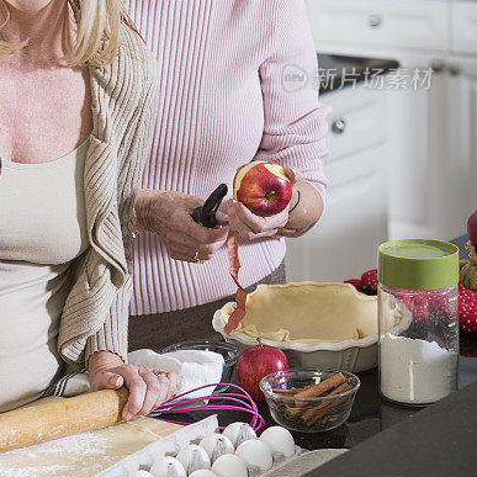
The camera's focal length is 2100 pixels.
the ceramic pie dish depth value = 2.75 m
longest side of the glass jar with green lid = 0.20 m
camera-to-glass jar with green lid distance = 2.52 m
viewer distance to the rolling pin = 2.41 m
